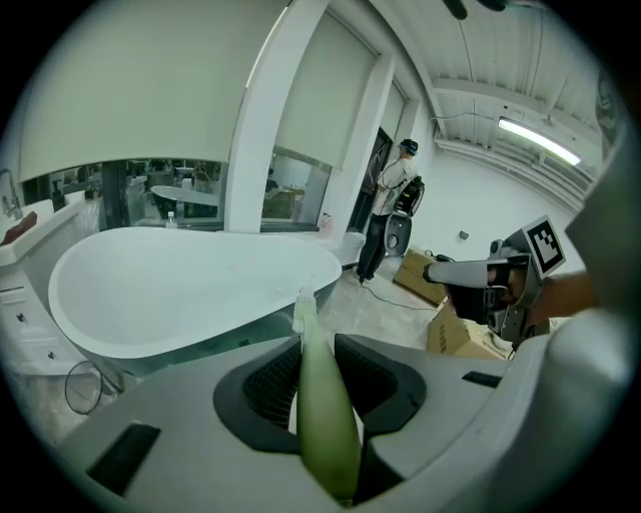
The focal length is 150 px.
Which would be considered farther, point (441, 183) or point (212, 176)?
point (441, 183)

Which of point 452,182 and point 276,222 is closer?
point 276,222

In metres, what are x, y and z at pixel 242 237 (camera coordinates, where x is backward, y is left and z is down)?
(-0.871, 0.484, -0.123)

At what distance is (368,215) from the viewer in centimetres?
225.1

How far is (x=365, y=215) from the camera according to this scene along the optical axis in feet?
7.413

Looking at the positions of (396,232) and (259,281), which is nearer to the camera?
(259,281)

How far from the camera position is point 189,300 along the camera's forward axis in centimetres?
66.0

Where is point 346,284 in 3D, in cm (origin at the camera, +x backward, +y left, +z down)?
(-171.4, -28.6, 30.4)

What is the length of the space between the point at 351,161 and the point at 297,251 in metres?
1.016

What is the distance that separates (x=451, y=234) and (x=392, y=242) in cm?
212.2

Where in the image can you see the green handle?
(323,412)

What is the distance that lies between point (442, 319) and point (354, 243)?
1272mm

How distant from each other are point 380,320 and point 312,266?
851 millimetres

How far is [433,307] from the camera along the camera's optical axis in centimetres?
174.8

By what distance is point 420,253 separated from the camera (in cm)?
179.2

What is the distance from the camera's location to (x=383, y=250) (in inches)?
66.86

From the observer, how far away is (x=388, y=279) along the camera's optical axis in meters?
2.127

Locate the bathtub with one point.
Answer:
(179, 291)

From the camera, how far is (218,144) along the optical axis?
66.1 centimetres
